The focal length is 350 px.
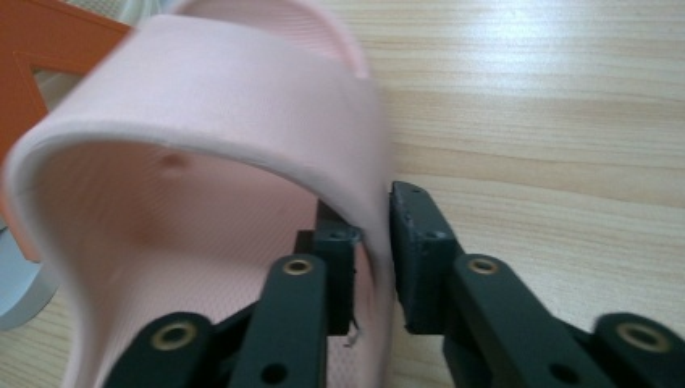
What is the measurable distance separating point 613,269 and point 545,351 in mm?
98

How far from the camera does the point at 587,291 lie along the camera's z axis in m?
0.120

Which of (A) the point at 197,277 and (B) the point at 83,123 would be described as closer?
(B) the point at 83,123

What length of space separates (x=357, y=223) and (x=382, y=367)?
44mm

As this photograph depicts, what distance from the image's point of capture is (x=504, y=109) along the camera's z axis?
0.522 feet

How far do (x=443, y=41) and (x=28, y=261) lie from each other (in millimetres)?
232

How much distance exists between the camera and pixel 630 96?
0.489ft

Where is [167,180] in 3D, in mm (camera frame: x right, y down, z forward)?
(-80, -6, 160)

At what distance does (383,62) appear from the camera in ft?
0.620

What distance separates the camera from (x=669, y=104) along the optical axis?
144 millimetres

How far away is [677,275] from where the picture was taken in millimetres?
117

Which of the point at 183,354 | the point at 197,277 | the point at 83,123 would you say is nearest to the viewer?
the point at 183,354

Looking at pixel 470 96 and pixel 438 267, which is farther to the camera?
pixel 470 96

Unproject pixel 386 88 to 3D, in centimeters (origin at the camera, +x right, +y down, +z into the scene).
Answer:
(2.3, -5.4, 18.0)

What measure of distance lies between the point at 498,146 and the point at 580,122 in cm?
3.6

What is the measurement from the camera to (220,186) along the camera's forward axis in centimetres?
16.7

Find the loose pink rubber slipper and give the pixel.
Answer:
[201, 162]

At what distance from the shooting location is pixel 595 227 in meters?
0.129
